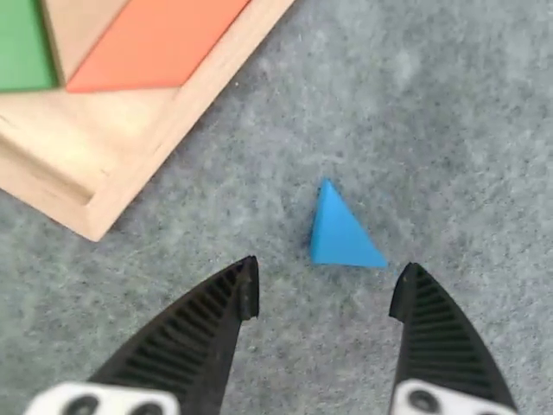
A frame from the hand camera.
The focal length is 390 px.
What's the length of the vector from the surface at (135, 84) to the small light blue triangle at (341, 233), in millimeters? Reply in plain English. Straight-line distance, the surface at (135, 84) to the small light blue triangle at (341, 233): 93 millimeters.
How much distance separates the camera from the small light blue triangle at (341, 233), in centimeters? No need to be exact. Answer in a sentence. In camera coordinates, the small light blue triangle at (341, 233) has a depth of 16 centimeters.
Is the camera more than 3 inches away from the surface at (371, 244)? Yep
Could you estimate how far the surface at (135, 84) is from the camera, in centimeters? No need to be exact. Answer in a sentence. The surface at (135, 84) appears at a camera distance of 12 centimeters.
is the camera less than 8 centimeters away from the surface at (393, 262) Nope
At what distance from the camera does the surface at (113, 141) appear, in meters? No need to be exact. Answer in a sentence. Along the camera's viewing axis, the surface at (113, 141) is 0.13 meters out.
